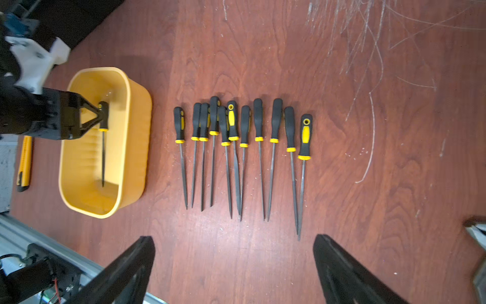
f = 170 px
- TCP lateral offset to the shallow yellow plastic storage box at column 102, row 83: Left by 27.2 centimetres.
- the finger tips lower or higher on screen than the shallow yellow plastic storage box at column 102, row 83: Lower.
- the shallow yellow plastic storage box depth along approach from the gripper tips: 29.8 centimetres.
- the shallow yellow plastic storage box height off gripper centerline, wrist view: Up by 4.5 centimetres.
